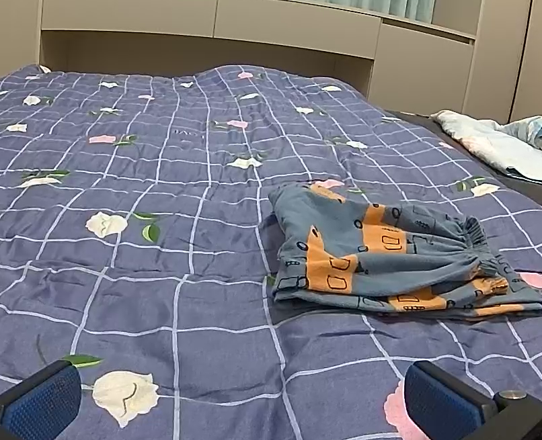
Of the pair the spot at (28, 44) and the pants at (398, 258), the one farther out is the spot at (28, 44).
The camera sees the spot at (429, 406) at a depth of 4.8 in.
Measured from the camera, the blue checked floral quilt at (34, 251) is 15.6 in away.
Checking the spot at (155, 420) against the spot at (183, 59), the one with less depth is the spot at (155, 420).
Taking depth into account, the pants at (398, 258) and the blue checked floral quilt at (34, 251) are 11.9 in apart.
The spot at (146, 58) lies at a distance from the spot at (28, 44) of about 19.6 in.
